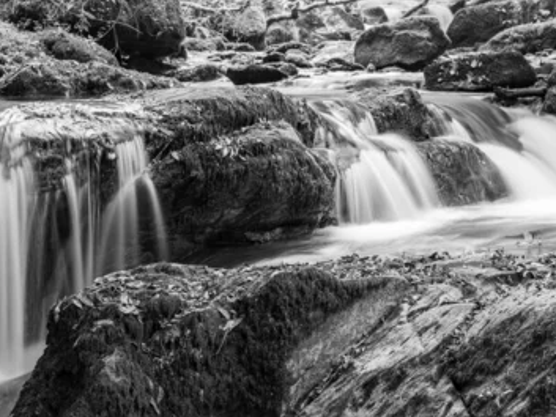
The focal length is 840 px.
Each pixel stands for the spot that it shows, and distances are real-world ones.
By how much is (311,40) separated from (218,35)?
10.8ft

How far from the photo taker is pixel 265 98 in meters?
9.18

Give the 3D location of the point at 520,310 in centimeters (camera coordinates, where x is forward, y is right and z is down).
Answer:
(437, 124, 53)

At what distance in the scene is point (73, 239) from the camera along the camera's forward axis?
7700 mm

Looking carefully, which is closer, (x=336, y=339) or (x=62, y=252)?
(x=336, y=339)

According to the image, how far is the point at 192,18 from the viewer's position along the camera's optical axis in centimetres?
2066

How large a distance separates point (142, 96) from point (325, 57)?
13.2 metres

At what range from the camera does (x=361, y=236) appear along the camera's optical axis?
8.91 m

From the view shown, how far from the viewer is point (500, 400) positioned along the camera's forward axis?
415 centimetres

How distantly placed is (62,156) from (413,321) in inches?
166

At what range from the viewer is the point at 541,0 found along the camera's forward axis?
2190 centimetres

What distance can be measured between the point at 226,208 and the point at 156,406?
3723 mm

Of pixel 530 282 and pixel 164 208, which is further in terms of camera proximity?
pixel 164 208

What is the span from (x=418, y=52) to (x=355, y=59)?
1710 mm

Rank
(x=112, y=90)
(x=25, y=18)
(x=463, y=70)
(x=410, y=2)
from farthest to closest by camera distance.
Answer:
(x=410, y=2) → (x=25, y=18) → (x=463, y=70) → (x=112, y=90)

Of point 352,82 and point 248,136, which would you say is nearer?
point 248,136

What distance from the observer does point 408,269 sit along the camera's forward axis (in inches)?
213

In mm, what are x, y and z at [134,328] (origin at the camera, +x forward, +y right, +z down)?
(4717, -812, 678)

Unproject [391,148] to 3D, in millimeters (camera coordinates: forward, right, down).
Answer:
(10780, 1445, -764)

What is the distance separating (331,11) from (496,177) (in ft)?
57.6

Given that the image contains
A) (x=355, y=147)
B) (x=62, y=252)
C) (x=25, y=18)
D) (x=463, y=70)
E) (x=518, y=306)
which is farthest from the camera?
(x=25, y=18)

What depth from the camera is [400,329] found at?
476cm

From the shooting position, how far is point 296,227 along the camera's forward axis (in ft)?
28.7
